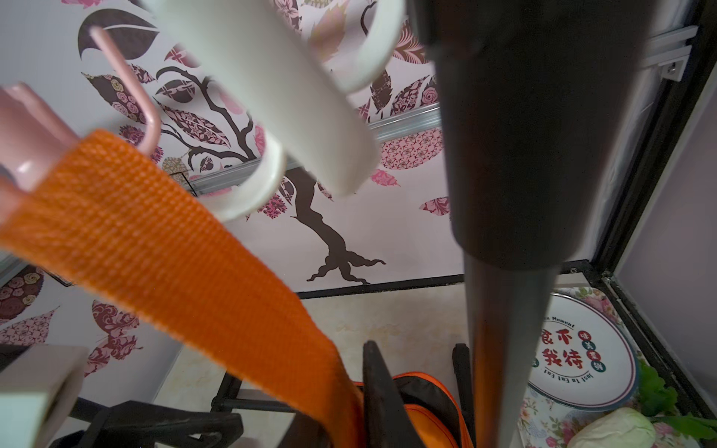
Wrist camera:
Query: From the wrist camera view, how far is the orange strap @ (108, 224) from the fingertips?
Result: It measures 82 mm.
